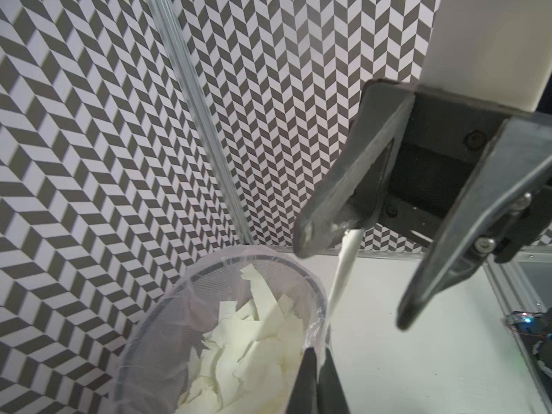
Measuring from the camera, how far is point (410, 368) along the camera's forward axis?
1.350 feet

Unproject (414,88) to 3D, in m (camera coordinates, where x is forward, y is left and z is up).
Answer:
(0.101, -0.064, 0.051)

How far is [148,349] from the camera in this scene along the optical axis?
29.1 centimetres

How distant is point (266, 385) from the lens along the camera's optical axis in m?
0.291

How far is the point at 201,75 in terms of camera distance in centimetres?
56.5

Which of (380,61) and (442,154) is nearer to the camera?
(442,154)

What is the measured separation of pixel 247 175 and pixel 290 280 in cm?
40.7

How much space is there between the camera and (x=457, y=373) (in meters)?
0.384

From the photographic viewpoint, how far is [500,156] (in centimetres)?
6.6

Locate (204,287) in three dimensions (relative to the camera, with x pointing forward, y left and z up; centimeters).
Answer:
(35.2, 10.2, -11.4)

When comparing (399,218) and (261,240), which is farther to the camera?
(261,240)

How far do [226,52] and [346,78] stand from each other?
0.258m

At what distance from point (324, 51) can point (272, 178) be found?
1.034 feet

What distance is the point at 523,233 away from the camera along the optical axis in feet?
0.294

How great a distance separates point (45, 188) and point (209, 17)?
400 mm

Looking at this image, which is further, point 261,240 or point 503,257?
point 261,240

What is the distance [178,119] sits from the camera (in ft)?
1.805

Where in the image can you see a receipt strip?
(341, 272)
